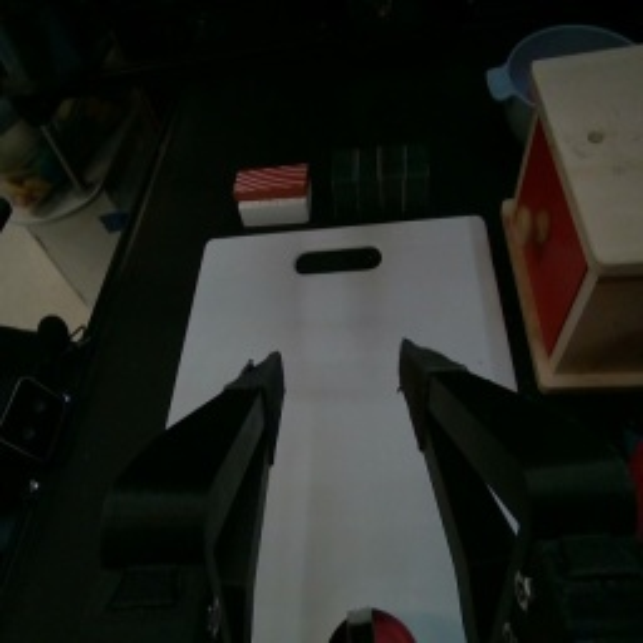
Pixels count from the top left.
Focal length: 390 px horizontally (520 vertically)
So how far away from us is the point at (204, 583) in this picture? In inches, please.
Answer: 2.7 in
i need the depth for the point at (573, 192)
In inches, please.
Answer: 9.6 in
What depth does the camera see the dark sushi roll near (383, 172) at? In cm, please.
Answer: 37.9 cm
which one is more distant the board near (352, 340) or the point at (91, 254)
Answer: The point at (91, 254)
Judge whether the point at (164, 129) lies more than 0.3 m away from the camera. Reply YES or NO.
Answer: YES
